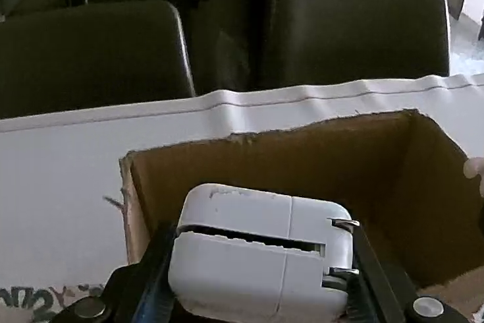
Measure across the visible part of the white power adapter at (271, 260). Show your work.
Physical size: about 4.3 cm
Edges: (173, 245), (350, 273)
Size in pixels = sqrt((350 - 173)^2 + (273 - 245)^2) = 179 px
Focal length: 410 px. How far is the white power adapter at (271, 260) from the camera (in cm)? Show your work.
Depth = focal length * physical size / size in pixels = 410 * 4.3 / 179 = 9.8 cm
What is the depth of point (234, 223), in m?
0.095
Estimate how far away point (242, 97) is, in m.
0.584
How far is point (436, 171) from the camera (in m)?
0.298
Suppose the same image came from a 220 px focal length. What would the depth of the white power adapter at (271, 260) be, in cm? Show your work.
Depth = focal length * physical size / size in pixels = 220 * 4.3 / 179 = 5.3 cm
